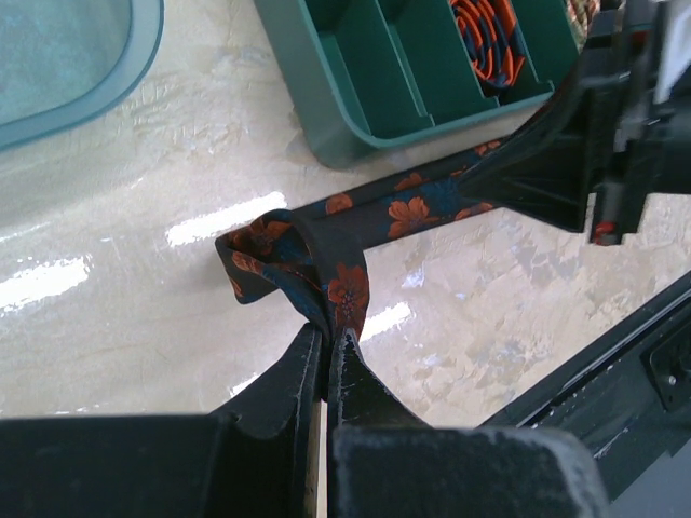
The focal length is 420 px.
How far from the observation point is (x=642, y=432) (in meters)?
0.43

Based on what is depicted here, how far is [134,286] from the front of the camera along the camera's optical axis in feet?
0.88

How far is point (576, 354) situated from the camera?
413 millimetres

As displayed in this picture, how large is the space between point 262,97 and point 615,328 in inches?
16.27

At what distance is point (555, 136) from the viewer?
0.655 feet

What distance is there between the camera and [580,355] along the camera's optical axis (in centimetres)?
41.4

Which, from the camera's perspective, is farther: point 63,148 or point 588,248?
point 588,248

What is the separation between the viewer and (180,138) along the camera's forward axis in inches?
11.27

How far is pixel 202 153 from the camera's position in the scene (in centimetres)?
29.1

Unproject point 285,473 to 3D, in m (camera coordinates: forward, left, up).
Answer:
(0.052, 0.008, -0.026)

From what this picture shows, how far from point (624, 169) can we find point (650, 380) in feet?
1.18

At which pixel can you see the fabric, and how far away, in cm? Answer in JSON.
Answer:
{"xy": [335, 286], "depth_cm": 14.5}

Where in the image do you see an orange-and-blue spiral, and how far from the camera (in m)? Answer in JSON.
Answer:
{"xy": [491, 38], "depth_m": 0.330}

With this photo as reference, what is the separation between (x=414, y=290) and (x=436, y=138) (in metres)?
0.14

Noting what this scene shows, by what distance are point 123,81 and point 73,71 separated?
94 millimetres

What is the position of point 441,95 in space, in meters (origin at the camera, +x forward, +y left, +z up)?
(0.338, -0.071, 0.135)

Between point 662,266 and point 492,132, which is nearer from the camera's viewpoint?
point 492,132

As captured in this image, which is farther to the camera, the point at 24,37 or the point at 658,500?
the point at 658,500

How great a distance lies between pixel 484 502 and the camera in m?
0.03
